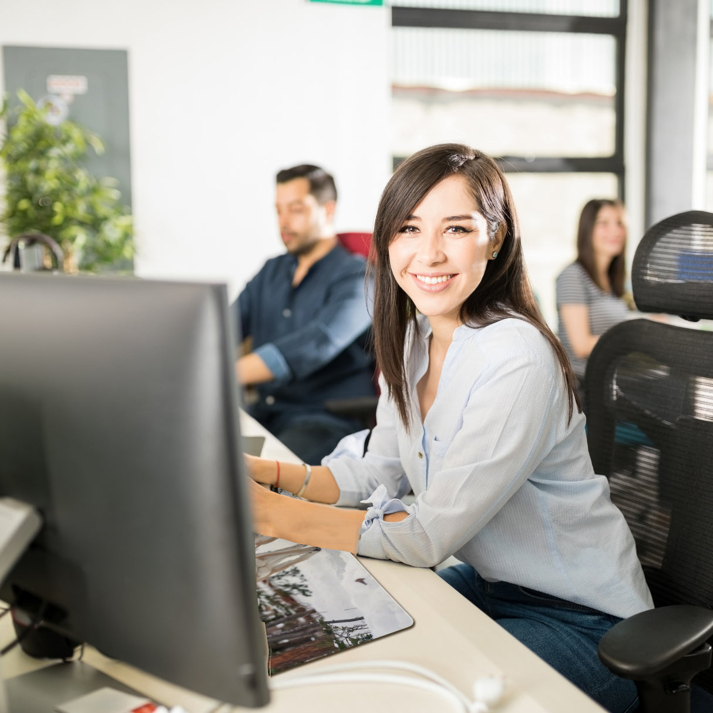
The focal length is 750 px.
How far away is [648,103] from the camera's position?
4.31 m

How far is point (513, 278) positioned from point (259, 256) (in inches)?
113

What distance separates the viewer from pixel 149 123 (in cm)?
373

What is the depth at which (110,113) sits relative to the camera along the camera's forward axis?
3.69m

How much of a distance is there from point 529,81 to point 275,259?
233 centimetres

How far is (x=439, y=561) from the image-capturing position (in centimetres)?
100

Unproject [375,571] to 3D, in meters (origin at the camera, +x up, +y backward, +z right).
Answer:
(-0.29, -1.00, 0.02)

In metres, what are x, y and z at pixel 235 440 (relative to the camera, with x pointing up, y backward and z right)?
(-0.06, -0.50, -0.08)

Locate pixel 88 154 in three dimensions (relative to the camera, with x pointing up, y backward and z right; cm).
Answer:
(99, -367, -132)

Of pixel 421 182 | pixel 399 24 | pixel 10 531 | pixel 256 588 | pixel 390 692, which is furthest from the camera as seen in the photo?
pixel 399 24

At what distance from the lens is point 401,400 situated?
4.06 feet

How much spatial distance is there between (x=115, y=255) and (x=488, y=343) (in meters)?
2.82

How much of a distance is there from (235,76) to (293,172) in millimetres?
1446

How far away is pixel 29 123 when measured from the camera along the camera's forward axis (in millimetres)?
3371

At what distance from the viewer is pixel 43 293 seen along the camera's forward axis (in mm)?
583

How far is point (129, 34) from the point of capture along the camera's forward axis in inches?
143

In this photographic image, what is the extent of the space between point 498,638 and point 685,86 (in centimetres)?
419

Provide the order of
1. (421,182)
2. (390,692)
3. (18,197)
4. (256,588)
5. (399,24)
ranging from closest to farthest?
(390,692), (256,588), (421,182), (18,197), (399,24)

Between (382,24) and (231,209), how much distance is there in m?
1.25

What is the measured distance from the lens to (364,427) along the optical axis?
7.00 feet

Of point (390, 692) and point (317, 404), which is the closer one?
point (390, 692)

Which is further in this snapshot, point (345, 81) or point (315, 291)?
point (345, 81)

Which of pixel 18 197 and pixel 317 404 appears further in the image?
pixel 18 197
